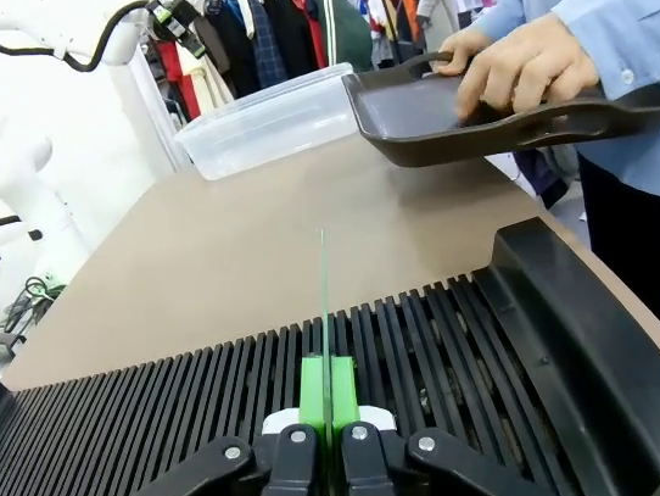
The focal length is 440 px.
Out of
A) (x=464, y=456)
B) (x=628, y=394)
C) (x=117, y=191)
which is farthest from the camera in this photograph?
(x=117, y=191)

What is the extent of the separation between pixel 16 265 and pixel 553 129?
1840 mm

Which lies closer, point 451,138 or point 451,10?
point 451,138

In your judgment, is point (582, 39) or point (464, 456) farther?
point (582, 39)

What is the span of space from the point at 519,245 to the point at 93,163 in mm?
2061

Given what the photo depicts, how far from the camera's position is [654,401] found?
0.392 ft

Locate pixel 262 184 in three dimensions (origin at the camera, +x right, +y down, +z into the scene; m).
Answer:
(-0.099, -0.094, 0.639)

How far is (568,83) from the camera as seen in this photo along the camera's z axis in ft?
0.938

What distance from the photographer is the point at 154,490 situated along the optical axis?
8.0 cm

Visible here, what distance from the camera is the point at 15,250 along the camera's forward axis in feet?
4.748

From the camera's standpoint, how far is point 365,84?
0.577 m

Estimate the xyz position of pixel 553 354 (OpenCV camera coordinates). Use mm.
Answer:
(103, 48, 179)

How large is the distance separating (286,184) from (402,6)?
312.1 centimetres

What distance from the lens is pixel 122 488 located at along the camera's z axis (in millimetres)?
190

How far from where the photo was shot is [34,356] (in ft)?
1.326

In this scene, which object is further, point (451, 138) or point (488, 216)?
point (488, 216)

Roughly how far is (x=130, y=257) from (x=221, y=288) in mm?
246

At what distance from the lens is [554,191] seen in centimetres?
189.8

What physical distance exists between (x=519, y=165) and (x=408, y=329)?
6.101 ft

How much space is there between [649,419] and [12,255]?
190.3 cm

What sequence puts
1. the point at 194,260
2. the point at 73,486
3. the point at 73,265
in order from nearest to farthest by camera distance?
the point at 73,486 < the point at 194,260 < the point at 73,265

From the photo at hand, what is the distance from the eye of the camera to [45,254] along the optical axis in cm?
84.2

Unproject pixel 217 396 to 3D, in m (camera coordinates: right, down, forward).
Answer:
(-0.064, 0.085, 0.235)
